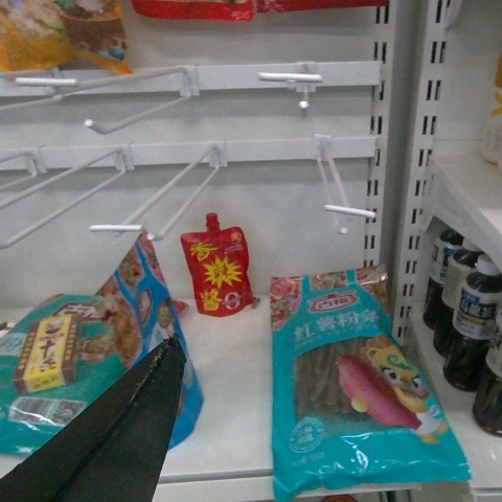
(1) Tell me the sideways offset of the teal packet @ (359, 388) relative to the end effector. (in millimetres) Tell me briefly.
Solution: 45 mm to the right, more or less.
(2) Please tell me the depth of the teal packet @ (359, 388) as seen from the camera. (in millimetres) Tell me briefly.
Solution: Estimated at 491 mm.
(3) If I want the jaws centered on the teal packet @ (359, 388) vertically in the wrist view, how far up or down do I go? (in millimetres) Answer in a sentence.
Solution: Offset is 309 mm down.
